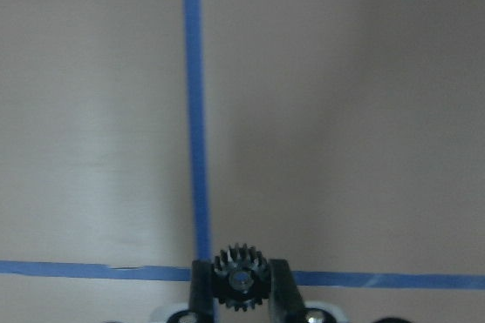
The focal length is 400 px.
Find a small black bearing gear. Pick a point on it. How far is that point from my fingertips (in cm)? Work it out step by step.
Where the fingertips would meet: at (239, 284), depth: about 16.0 cm
Small black bearing gear: at (242, 269), depth: about 14.5 cm
Forward = object depth - fingertip depth = 14.5 - 16.0 = -1.5 cm
Right of the fingertips: about 0.0 cm
Down from the fingertips: about -1.1 cm
Total distance = sqrt(forward^2 + right^2 + down^2) = sqrt((-1.5)^2 + 0.0^2 + (-1.1)^2) = 1.9 cm
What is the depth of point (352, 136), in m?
0.240
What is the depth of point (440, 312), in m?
0.255
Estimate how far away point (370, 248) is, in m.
0.251
